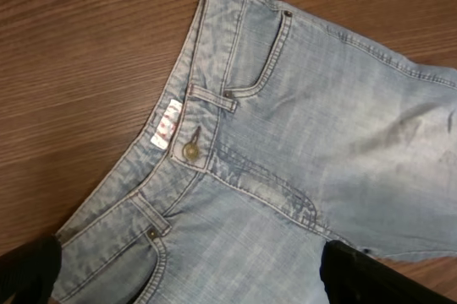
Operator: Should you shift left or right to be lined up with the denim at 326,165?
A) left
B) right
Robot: B
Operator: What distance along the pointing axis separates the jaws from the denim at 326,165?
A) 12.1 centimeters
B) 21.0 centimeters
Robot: B
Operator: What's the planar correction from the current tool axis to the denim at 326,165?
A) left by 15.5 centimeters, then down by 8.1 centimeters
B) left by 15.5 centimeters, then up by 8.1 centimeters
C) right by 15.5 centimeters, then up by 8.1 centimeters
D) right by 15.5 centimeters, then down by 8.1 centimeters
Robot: D
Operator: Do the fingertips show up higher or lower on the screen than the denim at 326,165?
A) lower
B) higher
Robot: A
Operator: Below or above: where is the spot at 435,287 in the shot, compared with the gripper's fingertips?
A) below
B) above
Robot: A
